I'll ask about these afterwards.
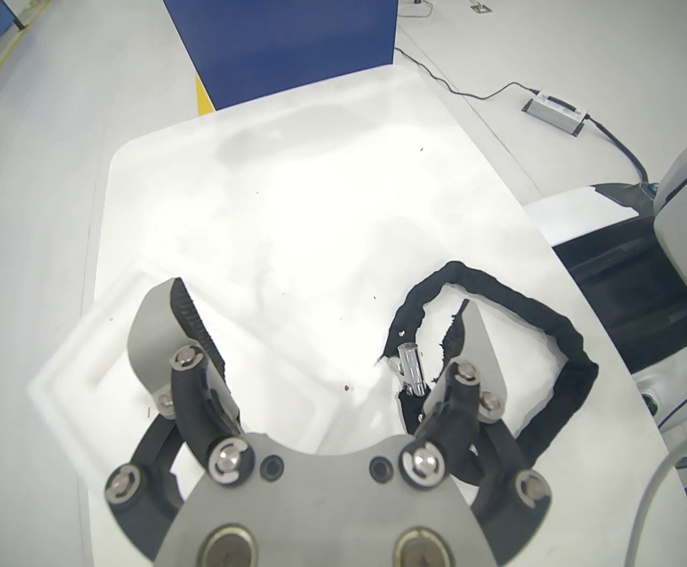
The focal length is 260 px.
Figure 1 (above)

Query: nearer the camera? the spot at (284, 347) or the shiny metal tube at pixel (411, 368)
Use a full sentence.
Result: In the comparison between the spot at (284, 347) and the shiny metal tube at pixel (411, 368), the closer to the camera is the shiny metal tube at pixel (411, 368).
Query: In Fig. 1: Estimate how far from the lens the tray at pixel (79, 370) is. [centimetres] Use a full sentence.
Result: From the lens, the tray at pixel (79, 370) is about 27.3 cm away.
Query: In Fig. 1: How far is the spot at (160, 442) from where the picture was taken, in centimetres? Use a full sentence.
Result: The camera sees the spot at (160, 442) at a depth of 7.7 cm.
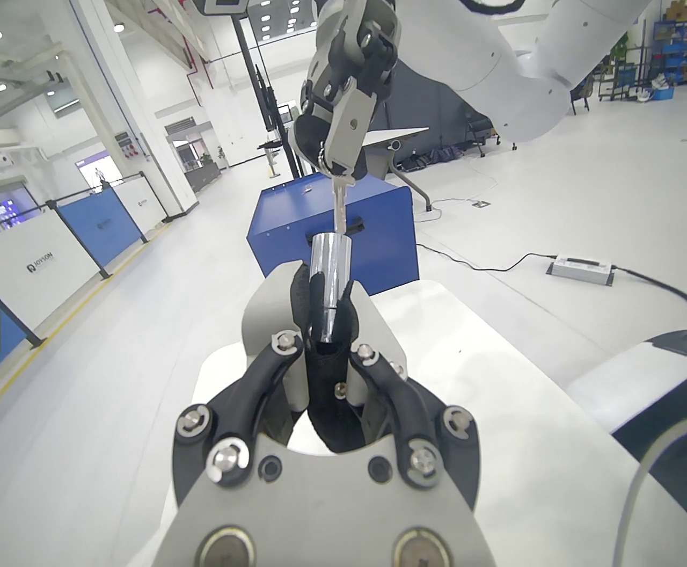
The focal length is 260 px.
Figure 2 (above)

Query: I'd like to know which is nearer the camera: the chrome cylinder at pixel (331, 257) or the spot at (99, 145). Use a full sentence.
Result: In the depth comparison of the chrome cylinder at pixel (331, 257) and the spot at (99, 145), the closer one is the chrome cylinder at pixel (331, 257).
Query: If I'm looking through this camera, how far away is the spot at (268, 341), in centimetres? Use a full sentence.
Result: The distance from the camera to the spot at (268, 341) is 9.5 cm.
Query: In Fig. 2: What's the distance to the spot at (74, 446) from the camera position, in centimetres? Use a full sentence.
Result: The scene depth at the spot at (74, 446) is 122.1 cm.
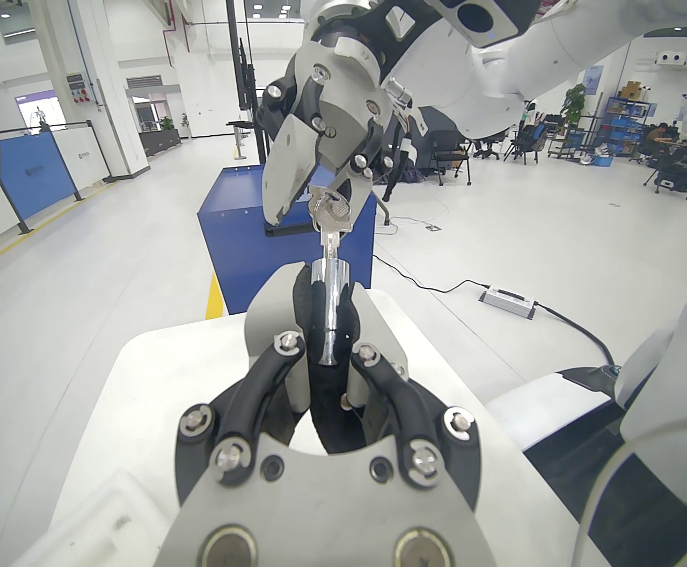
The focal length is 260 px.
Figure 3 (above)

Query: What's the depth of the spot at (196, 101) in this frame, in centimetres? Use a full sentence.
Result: The z-distance from the camera to the spot at (196, 101) is 587.1 cm.
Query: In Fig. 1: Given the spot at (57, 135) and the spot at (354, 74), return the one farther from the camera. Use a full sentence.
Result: Depth comparison of the spot at (57, 135) and the spot at (354, 74): the farther is the spot at (57, 135).
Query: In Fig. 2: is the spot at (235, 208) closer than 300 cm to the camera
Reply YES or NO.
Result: NO.
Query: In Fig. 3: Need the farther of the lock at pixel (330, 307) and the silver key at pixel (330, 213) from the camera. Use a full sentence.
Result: Comparing the lock at pixel (330, 307) with the silver key at pixel (330, 213), the object at greater depth is the silver key.
